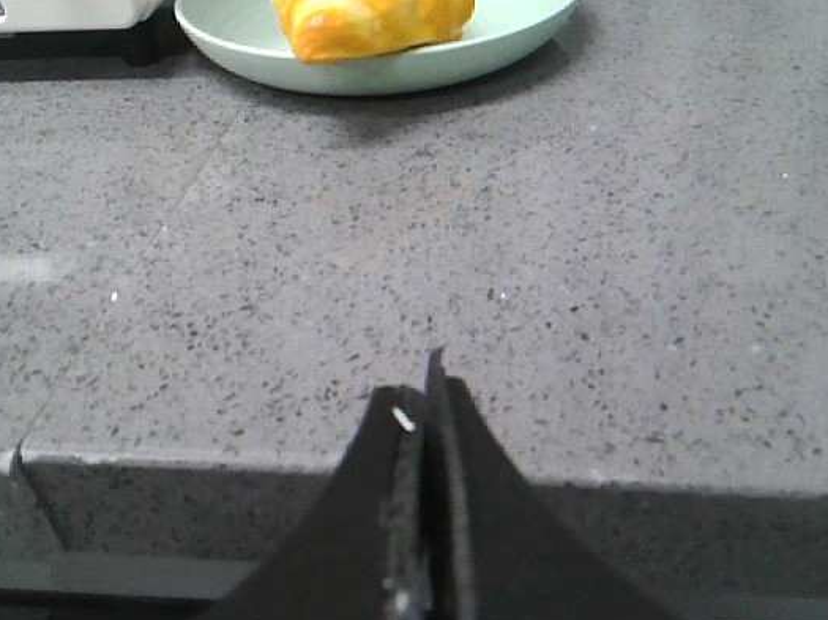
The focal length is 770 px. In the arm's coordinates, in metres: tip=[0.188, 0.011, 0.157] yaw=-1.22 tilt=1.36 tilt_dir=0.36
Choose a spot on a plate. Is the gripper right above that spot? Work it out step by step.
Plate: pixel (522, 3)
Going straight down, the gripper lands: below the picture
Gap right in the picture ≈ 0.054 m
Gap up in the picture ≈ 0.317 m
Picture right, in the arm's axes = (cos(yaw), sin(yaw)) = (cos(-1.22), sin(-1.22)) = (0.344, -0.939)
Picture up, in the arm's axes = (-sin(yaw), cos(yaw)) = (0.939, 0.344)
Move = gap right * picture right + gap up * picture up = 0.054 * (0.344, -0.939) + 0.317 * (0.939, 0.344) = (0.316, 0.058) m
Target = tip + move = (0.188, 0.011) + (0.316, 0.058) = (0.504, 0.069) m
Length of the move = sqrt(0.316^2 + 0.058^2) = 0.321 m
Lined up (within 0.02 m)? 0.321 >= 0.02, so no
